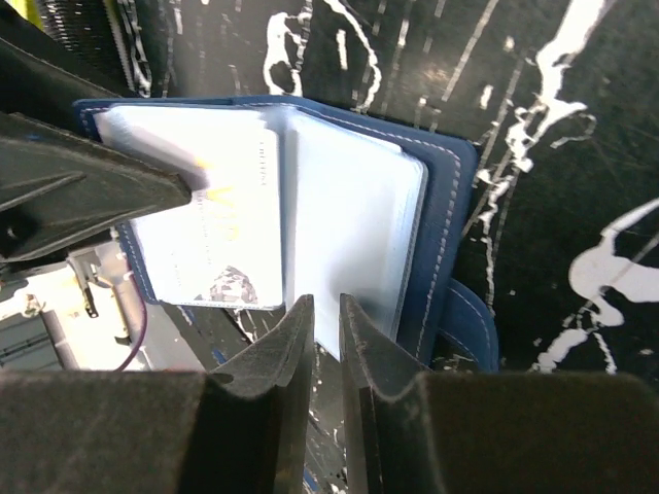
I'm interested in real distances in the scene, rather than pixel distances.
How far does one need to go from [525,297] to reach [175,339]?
44.3 cm

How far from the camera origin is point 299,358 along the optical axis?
8.9 centimetres

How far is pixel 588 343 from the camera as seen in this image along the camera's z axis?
3.89 inches

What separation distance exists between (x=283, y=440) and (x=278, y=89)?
13.5cm

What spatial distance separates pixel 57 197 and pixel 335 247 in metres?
0.11

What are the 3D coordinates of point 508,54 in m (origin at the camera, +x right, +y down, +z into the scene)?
(0.040, -0.044, 0.090)

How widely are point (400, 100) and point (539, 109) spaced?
4.0cm

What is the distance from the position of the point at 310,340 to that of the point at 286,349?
0.03 metres

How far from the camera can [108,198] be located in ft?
0.49

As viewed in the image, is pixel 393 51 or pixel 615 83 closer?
pixel 615 83

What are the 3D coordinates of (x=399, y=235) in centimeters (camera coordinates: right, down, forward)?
(2.2, -0.5, 12.9)

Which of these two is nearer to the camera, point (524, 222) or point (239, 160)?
point (524, 222)

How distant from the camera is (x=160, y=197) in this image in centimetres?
15.0

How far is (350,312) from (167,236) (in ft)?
0.32

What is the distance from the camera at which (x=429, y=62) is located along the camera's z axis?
105mm

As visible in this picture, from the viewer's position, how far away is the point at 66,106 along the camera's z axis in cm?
15.4

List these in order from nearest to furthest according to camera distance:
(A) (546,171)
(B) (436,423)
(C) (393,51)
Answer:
(B) (436,423), (A) (546,171), (C) (393,51)

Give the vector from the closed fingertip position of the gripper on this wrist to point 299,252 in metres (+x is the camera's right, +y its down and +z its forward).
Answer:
(-0.012, -0.019, 0.024)

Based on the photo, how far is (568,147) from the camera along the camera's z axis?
0.09 meters

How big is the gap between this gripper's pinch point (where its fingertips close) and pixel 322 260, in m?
0.02

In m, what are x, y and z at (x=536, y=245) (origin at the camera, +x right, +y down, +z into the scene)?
(0.052, -0.001, 0.101)

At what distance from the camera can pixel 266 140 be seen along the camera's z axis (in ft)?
0.50

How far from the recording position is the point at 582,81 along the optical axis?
81 mm

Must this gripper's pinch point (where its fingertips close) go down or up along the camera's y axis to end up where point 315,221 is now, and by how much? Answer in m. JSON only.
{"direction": "up", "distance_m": 0.031}

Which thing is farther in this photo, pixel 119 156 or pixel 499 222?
pixel 119 156

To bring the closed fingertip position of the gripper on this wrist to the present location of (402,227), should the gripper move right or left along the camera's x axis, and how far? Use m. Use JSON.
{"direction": "right", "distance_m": 0.024}

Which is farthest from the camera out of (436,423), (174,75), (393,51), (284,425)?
(174,75)
